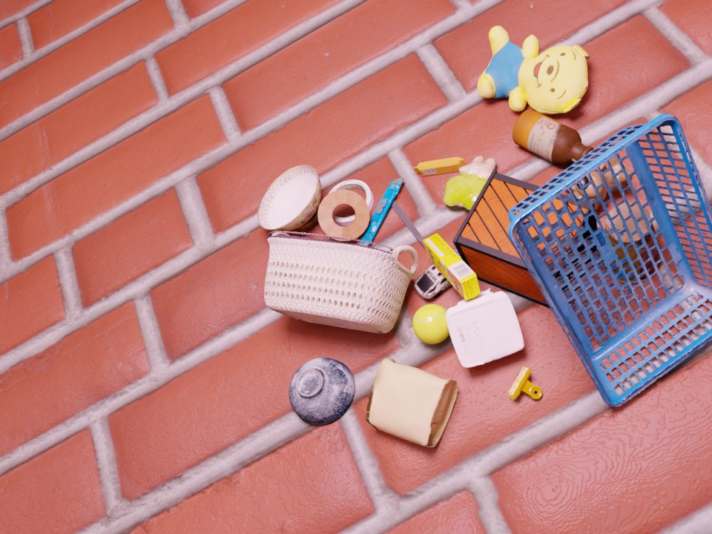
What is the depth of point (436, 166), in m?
1.264
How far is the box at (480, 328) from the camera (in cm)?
108.7
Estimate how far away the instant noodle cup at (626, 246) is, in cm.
106.2
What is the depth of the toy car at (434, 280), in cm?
116.6
